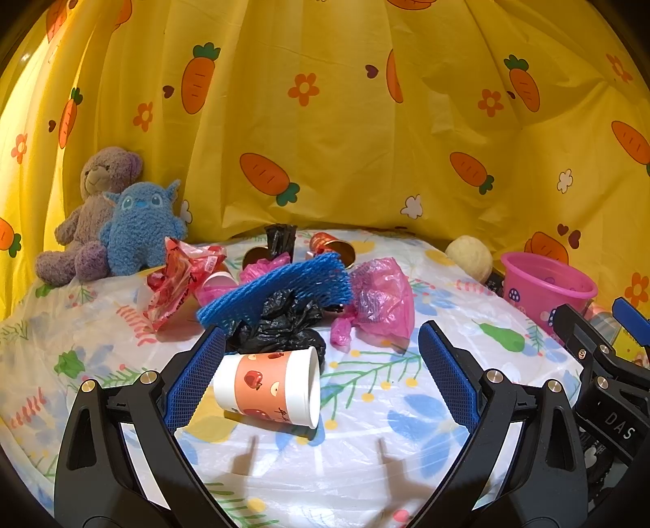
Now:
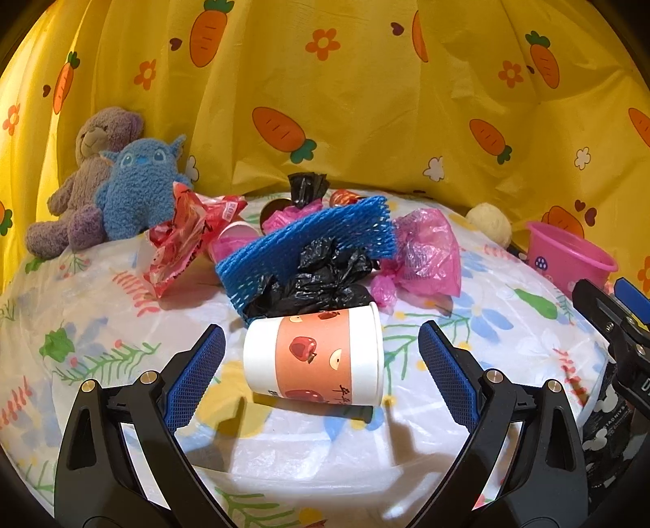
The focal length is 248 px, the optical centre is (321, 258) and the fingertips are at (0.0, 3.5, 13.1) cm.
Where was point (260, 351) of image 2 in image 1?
[224, 380]
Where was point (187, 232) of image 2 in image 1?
[177, 279]
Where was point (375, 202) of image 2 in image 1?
[329, 258]
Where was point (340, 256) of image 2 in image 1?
[299, 304]
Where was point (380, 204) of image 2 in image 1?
[333, 260]
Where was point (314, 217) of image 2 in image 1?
[276, 273]
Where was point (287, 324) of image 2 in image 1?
[245, 361]
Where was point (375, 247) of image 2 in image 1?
[334, 294]
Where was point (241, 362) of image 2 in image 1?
[213, 387]
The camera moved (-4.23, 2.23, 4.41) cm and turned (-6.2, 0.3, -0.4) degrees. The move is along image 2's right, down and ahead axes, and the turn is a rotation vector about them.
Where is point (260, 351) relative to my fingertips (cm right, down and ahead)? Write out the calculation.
Match in image 1: (224, 380)
Lens distortion: too large to triangulate
Depth by eye ≈ 13.2 cm
Right of the camera ≈ -3.5 cm
Down from the camera ≈ 5.3 cm
From the fingertips = (right, down, depth) - fingertips = (-3.5, 5.3, 13.2) - (0.0, 3.5, 13.1) = (-3.5, 1.8, 0.1) cm
Between the fingers? no
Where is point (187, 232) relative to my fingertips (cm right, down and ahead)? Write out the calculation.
Match in image 1: (177, 279)
Lens distortion: too large to triangulate
Depth by eye ≈ 20.9 cm
Right of the camera ≈ -12.7 cm
Down from the camera ≈ -2.5 cm
From the fingertips = (right, down, depth) - fingertips = (-12.7, -2.5, 20.9) - (0.0, 3.5, 13.1) = (-12.7, -6.0, 7.8) cm
Between the fingers? no
